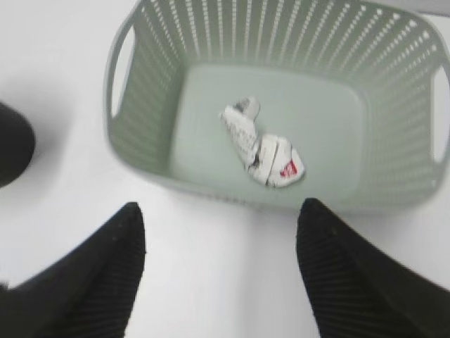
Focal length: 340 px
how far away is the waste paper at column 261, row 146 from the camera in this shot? 27.0 centimeters.
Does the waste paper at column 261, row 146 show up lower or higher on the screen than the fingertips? Higher.
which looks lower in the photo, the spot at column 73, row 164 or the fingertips The fingertips.
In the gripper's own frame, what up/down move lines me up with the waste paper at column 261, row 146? Down 3.1 centimeters.
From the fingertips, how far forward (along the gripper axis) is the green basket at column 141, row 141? 12.7 centimeters.
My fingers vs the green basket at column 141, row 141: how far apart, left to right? Left 5.5 centimeters.
